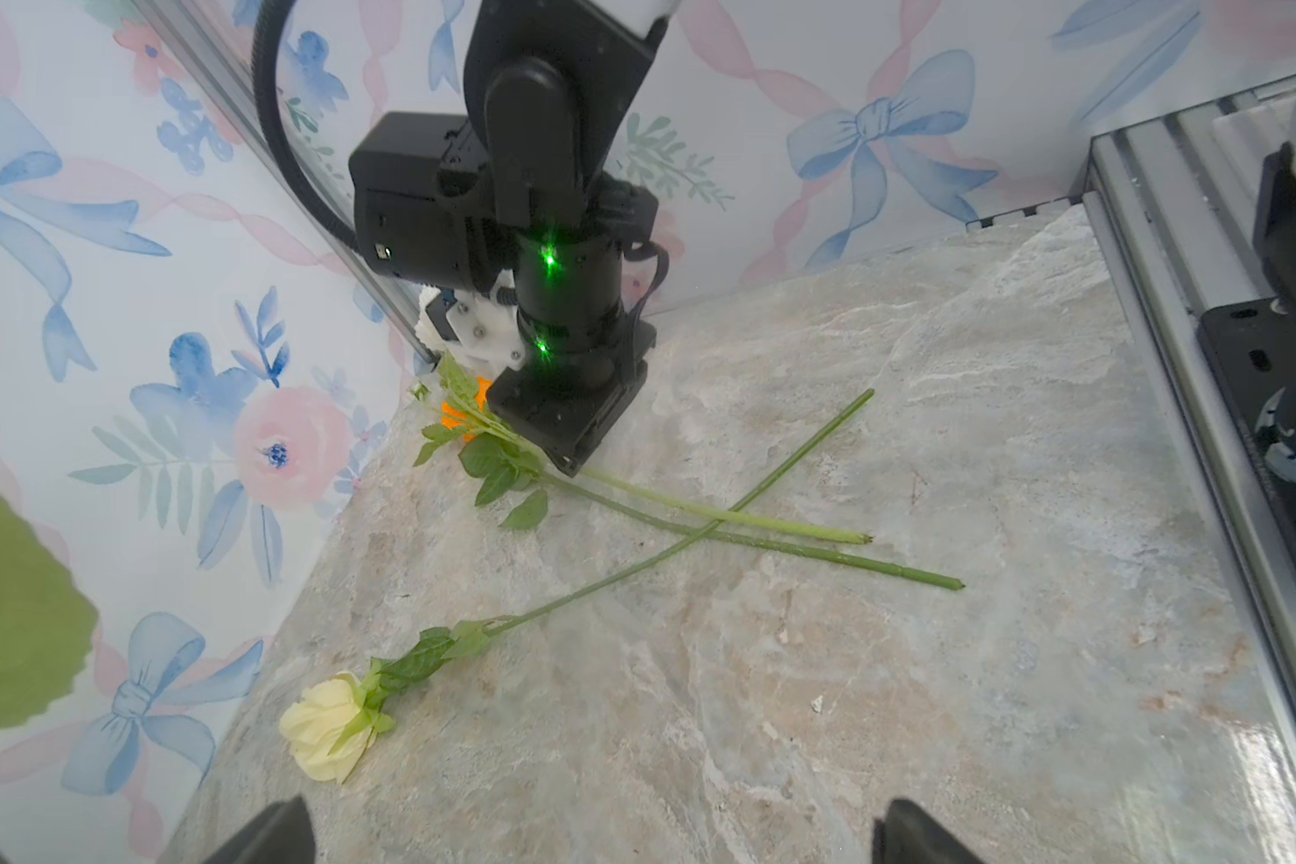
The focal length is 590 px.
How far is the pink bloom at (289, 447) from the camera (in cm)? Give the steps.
Actual size ≈ 13.3 cm
Edges: (236, 461), (351, 431)
Size in pixels = √((351 - 236)² + (461 - 431)²) = 119 px
Depth = focal length · actual size / size in pixels = 590 · 13.3 / 119 = 65.9 cm
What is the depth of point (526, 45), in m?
0.205
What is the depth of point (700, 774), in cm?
33.8
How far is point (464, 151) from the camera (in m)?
0.262
